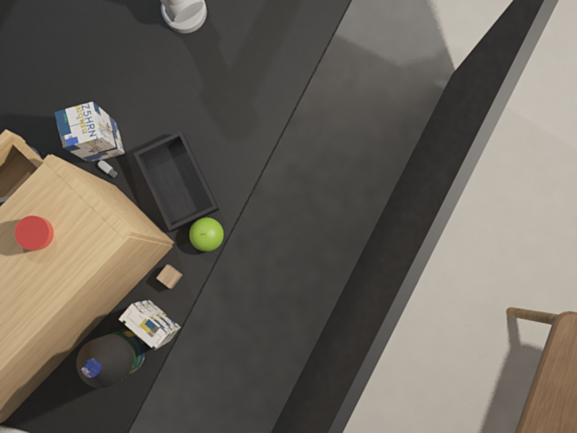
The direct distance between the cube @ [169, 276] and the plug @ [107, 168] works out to 0.3 m.
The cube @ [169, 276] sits 1.6 m from the camera.
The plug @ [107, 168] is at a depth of 1.7 m.
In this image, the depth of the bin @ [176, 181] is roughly 1.7 m.
